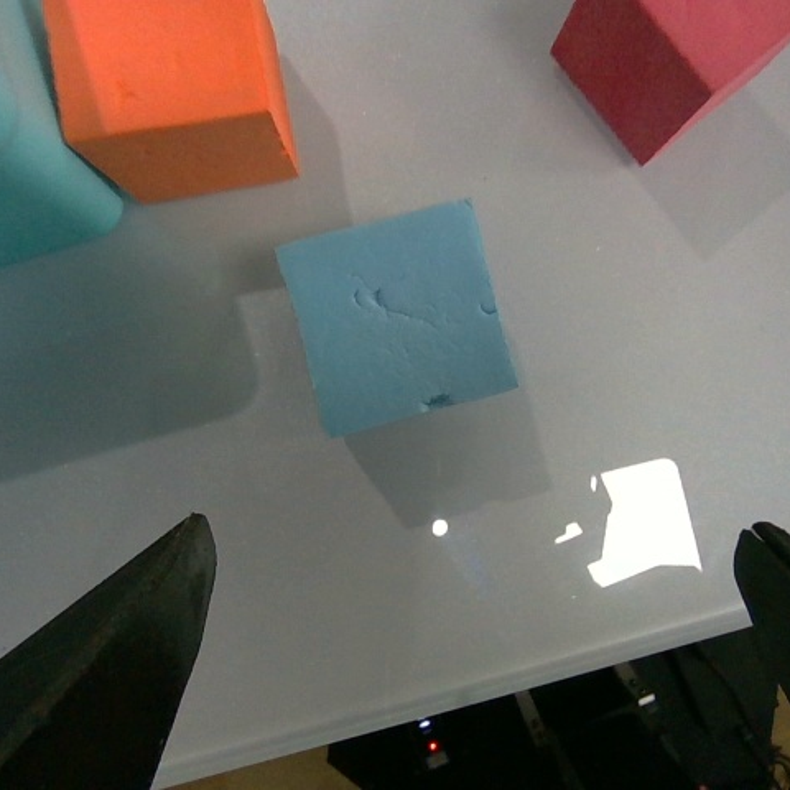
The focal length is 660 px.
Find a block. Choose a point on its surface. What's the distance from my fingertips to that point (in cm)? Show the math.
Where the fingertips would meet: at (468, 542), depth ≈ 10.2 cm
Block: at (390, 295), depth ≈ 18.9 cm
Forward = object depth − fingertip depth = 18.9 − 10.2 = 8.7 cm
Right of the fingertips ≈ -1.5 cm
Down from the fingertips ≈ -5.3 cm
Distance = √(forward² + right² + down²) = √(8.7² + (-1.5)² + (-5.3)²) = 10.3 cm
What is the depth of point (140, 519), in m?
0.25
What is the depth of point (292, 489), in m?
0.25
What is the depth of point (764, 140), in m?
0.26
